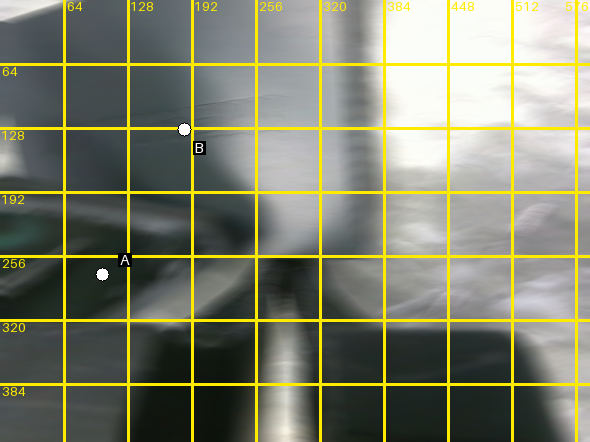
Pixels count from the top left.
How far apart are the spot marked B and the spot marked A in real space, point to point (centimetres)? 5.3cm
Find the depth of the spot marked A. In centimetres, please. 10.0cm
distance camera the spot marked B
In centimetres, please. 12.2cm
